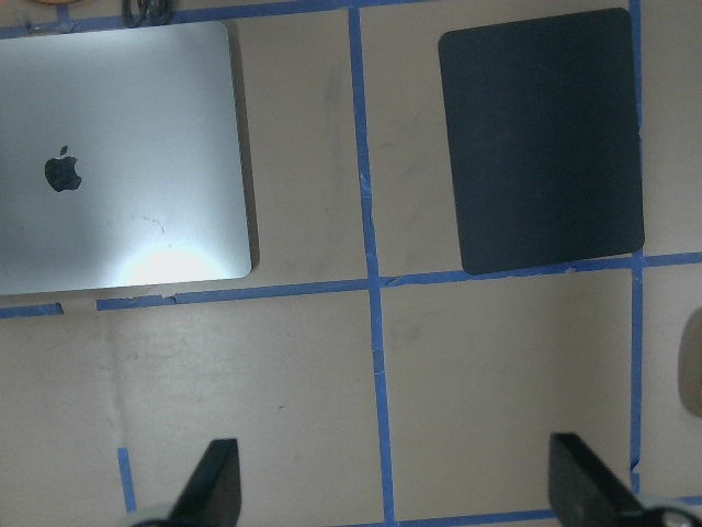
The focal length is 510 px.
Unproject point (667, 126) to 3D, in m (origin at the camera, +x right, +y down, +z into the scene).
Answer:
(0.268, -0.117, 0.434)

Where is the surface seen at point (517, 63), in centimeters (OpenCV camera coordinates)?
(13.6, -16.7, 42.5)

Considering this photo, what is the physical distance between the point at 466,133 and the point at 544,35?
10.1cm

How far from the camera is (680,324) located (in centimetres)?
45.8

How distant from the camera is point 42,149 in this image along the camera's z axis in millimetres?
429

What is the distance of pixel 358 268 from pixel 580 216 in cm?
19.8

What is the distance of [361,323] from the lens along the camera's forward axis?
0.456m

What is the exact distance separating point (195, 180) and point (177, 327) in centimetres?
13.1

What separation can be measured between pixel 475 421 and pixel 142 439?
30.7 centimetres

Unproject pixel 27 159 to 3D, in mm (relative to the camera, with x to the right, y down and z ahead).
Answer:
(-275, -88, 430)

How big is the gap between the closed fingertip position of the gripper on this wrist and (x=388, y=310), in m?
0.295

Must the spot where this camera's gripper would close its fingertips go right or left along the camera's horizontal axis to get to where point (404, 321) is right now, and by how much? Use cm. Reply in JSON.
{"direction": "right", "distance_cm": 3.4}

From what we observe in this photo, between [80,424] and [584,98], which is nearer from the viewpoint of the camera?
[584,98]

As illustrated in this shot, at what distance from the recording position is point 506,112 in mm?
430

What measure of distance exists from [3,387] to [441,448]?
0.405m

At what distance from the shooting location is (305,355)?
0.459 m

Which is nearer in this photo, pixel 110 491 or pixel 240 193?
pixel 240 193

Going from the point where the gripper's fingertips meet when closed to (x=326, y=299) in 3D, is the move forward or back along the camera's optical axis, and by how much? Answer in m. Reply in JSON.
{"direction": "forward", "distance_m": 0.292}

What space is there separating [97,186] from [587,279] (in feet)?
1.419

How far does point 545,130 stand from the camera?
0.432 m

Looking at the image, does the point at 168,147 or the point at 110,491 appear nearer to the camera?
the point at 168,147

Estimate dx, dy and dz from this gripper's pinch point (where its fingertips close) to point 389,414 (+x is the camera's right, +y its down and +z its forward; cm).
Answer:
(2.2, 8.1, 30.8)

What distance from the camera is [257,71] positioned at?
0.424 metres

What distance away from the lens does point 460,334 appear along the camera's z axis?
1.501 feet

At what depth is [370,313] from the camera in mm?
454
